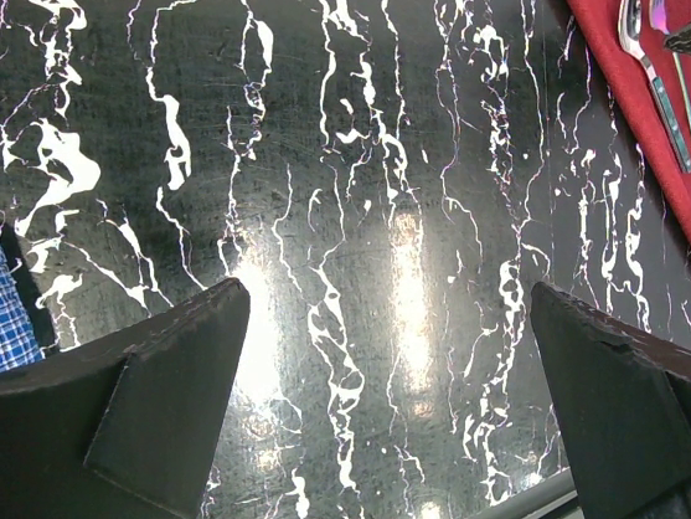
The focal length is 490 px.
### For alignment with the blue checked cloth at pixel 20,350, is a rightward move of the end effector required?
No.

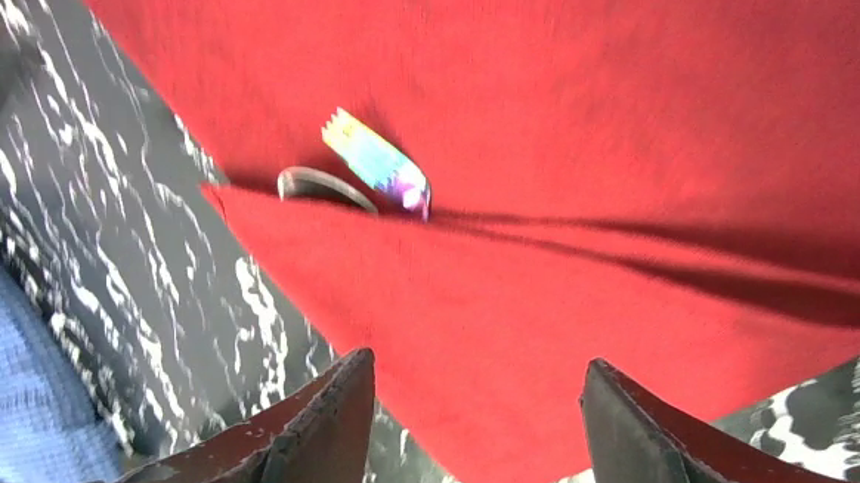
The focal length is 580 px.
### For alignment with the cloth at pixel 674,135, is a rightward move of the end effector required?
Yes.

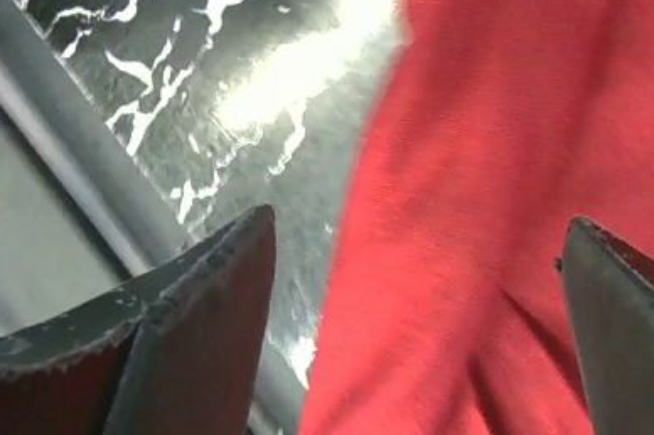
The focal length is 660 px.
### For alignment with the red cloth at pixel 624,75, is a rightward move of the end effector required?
Yes.

